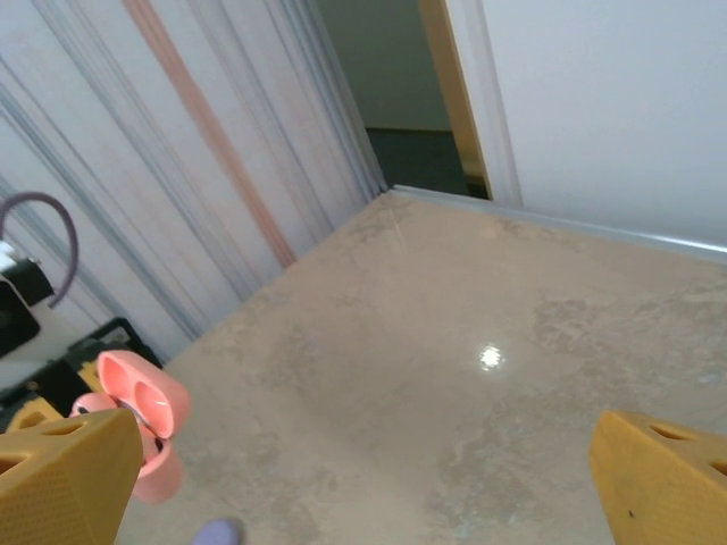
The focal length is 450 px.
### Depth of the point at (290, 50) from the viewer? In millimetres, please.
795 mm.

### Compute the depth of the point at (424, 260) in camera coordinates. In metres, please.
0.695 m.

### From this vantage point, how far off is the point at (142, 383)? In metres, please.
0.187 m.

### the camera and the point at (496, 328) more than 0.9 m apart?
No.

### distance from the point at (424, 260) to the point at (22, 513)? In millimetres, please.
650 mm.

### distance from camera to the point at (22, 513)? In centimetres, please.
6.5 cm.

